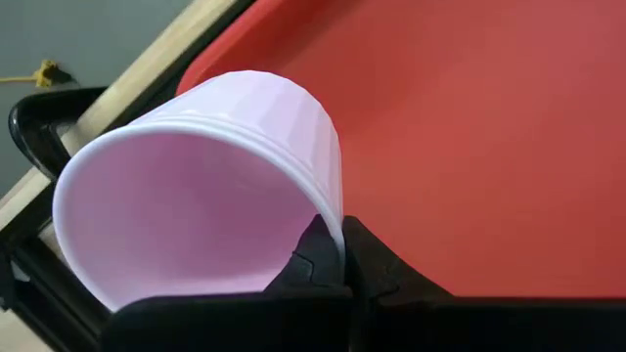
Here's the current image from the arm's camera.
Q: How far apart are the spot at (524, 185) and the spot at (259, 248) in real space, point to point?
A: 18.0 cm
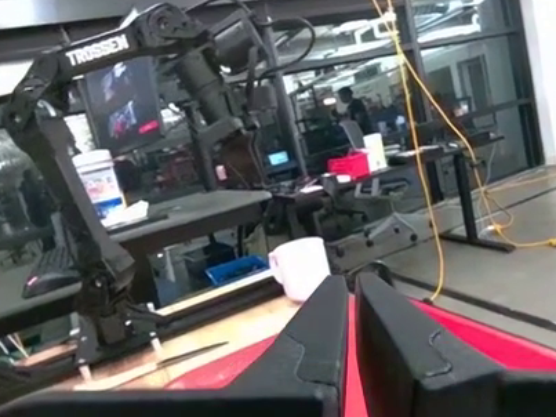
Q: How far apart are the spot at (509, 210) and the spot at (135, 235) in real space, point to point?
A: 404.7 cm
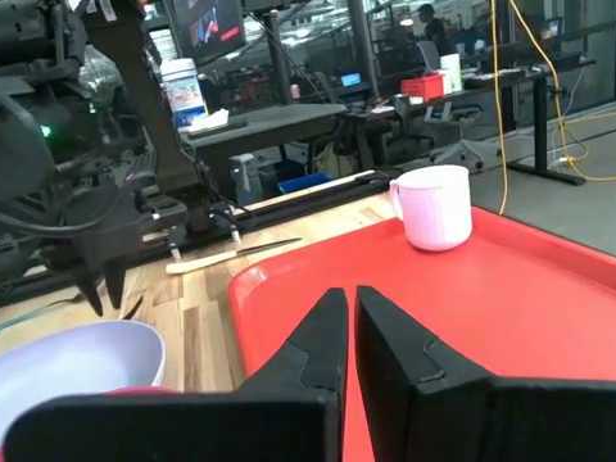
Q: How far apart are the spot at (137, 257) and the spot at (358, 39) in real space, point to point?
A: 365.2 cm
